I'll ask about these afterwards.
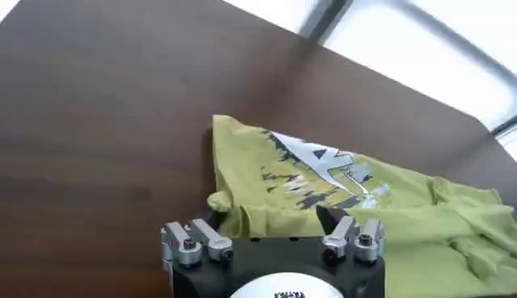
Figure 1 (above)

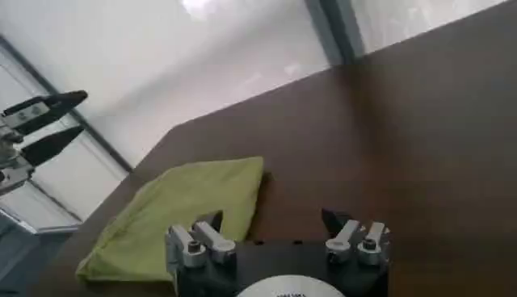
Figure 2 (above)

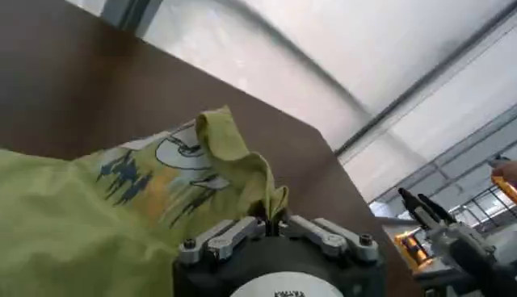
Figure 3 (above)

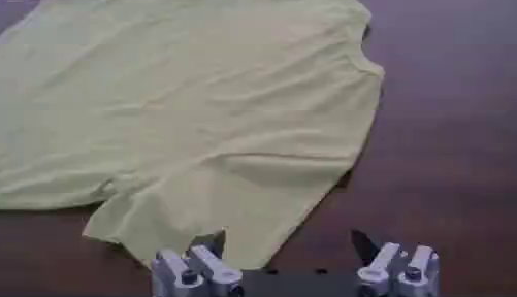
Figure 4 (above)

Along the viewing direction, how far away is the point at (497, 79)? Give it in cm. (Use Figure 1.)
104.6 centimeters, roughly.

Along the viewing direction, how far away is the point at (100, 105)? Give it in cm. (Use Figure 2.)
About 100.5 centimeters.

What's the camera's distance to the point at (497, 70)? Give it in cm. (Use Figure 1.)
Roughly 100.1 centimeters.

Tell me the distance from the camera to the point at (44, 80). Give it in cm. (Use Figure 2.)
Estimated at 98.1 centimeters.

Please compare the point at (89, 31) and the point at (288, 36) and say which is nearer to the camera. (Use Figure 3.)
Pretty sure it's the point at (89, 31).

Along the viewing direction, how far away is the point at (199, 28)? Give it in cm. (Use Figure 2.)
Close to 75.9 centimeters.

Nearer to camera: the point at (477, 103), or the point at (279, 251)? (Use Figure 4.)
The point at (279, 251) is closer to the camera.

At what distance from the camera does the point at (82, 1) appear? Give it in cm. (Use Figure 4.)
Estimated at 68.4 centimeters.

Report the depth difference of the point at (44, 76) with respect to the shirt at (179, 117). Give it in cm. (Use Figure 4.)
That's about 10.1 centimeters.

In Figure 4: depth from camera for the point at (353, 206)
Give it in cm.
It's about 29.4 centimeters away.

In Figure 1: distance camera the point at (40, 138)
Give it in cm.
Somewhere near 23.5 centimeters.

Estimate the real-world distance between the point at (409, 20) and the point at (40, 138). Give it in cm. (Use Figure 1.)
I'd say 93.7 centimeters.

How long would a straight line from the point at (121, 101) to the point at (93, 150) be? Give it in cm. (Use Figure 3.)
Just about 10.1 centimeters.

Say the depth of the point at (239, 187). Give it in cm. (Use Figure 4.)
Roughly 32.0 centimeters from the viewpoint.

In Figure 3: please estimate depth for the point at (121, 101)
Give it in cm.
About 36.7 centimeters.

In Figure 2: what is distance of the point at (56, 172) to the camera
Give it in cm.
It's roughly 129.0 centimeters from the lens.

